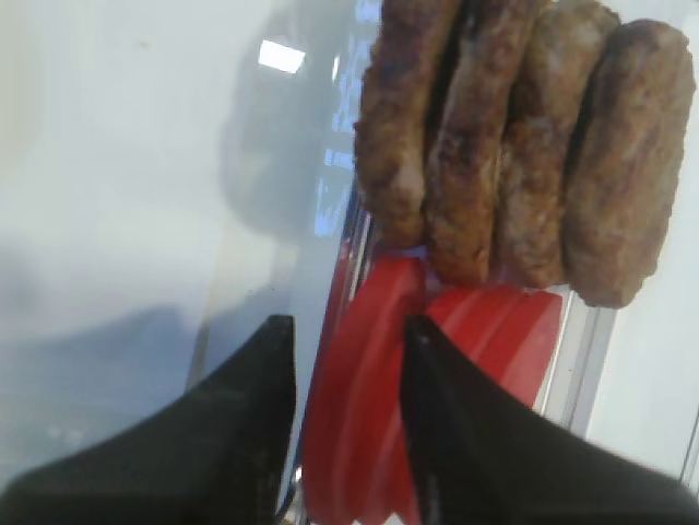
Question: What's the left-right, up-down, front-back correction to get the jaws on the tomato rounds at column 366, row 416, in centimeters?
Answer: right: 0.4, down: 1.4 and back: 0.3

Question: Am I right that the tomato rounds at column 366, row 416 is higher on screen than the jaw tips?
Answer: no

